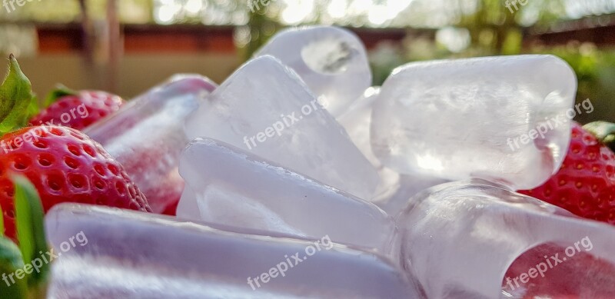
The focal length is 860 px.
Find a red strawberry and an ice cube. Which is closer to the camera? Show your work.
Red strawberry: at (78, 108), depth ≈ 18.7 cm
Ice cube: at (274, 198), depth ≈ 12.1 cm
Comparison: 12.1 < 18.7
Closer to the camera: ice cube
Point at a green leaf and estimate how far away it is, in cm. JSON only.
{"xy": [30, 227], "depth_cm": 10.3}
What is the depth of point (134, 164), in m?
0.148
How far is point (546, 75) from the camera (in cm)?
14.1
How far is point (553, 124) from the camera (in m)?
0.144
